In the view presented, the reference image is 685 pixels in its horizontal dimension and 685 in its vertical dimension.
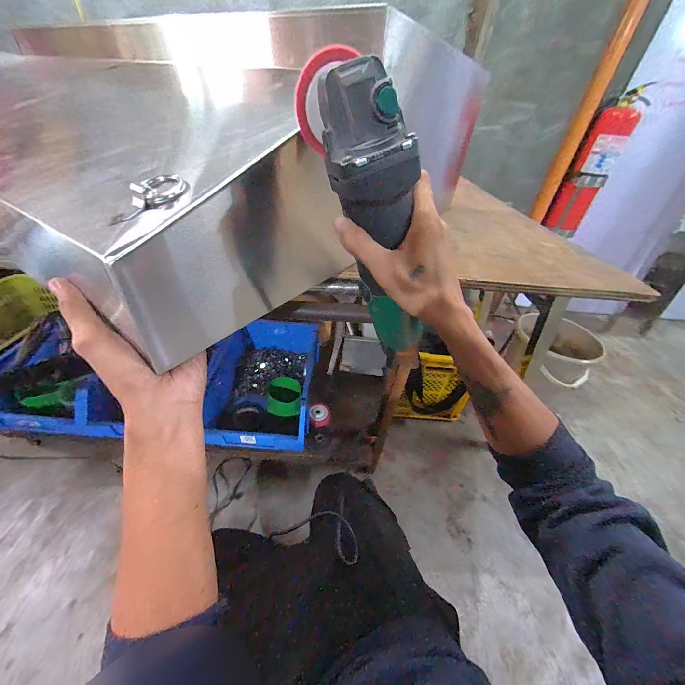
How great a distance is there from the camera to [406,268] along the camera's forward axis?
256mm

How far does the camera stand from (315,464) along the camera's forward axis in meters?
0.849

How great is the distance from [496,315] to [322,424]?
1089 mm

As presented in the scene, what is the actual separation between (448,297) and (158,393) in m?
0.266

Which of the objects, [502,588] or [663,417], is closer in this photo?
[502,588]

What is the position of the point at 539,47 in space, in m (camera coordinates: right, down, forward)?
(0.707, -1.061, 1.039)

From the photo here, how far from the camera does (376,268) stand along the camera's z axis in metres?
0.255

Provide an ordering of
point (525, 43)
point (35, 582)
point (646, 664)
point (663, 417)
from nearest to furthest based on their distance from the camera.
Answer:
point (646, 664), point (35, 582), point (525, 43), point (663, 417)

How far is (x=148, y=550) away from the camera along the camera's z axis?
21.9 cm

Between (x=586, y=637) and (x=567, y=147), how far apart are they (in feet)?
5.389

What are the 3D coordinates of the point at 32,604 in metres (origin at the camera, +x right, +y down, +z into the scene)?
(-0.717, 0.606, 0.669)

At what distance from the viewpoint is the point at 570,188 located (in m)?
1.360

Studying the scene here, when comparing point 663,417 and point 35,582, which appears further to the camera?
point 663,417

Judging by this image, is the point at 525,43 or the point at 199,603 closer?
the point at 199,603

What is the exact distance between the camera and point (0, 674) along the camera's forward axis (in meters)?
0.596

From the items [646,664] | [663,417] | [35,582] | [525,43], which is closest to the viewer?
[646,664]

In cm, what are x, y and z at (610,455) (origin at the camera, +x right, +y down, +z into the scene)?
(101.1, 42.6, 108.9)

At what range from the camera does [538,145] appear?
3.943 feet

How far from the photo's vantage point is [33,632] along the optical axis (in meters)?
0.647

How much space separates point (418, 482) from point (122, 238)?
1032mm

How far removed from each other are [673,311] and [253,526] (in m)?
2.838

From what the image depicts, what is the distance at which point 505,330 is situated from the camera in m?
1.458

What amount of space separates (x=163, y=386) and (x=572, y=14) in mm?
1660
